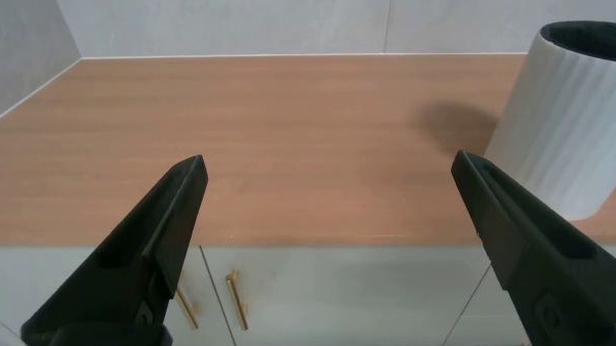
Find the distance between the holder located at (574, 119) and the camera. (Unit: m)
Approximately 0.359 m.
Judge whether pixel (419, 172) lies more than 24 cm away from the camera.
Yes.
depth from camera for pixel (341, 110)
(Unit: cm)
Approximately 65.8 cm.
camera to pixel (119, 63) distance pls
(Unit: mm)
Approximately 838 mm.
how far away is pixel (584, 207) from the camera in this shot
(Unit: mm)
Approximately 418 mm.
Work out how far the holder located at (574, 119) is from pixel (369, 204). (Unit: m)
Approximately 0.248 m.
